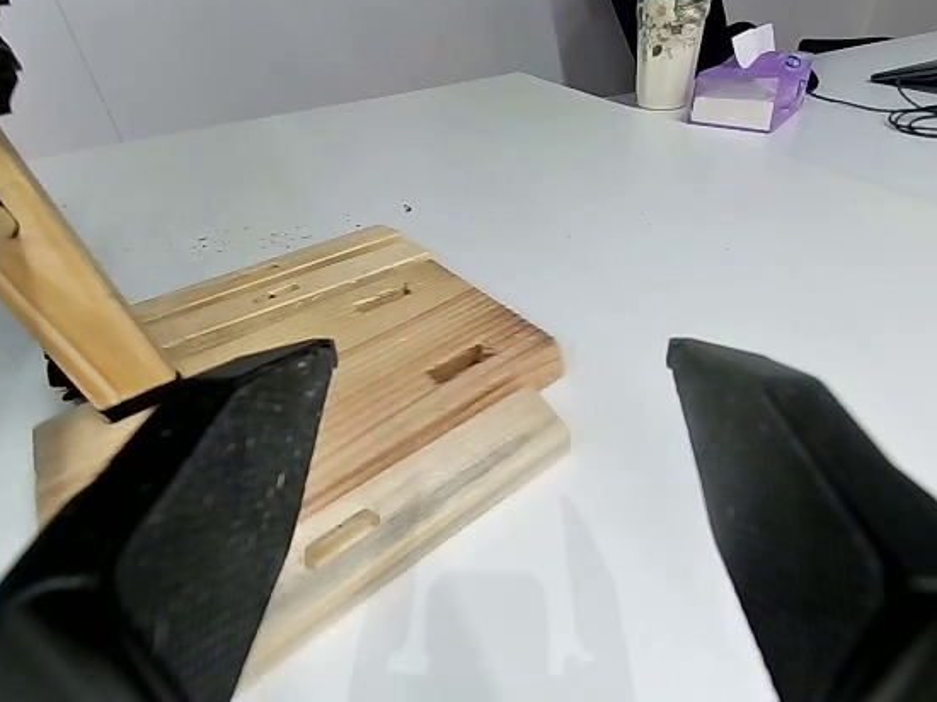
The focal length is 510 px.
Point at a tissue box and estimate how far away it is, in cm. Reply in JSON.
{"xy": [755, 97], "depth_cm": 58.0}
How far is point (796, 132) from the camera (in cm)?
58.3
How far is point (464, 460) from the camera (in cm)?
21.9
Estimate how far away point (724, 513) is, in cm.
8.0
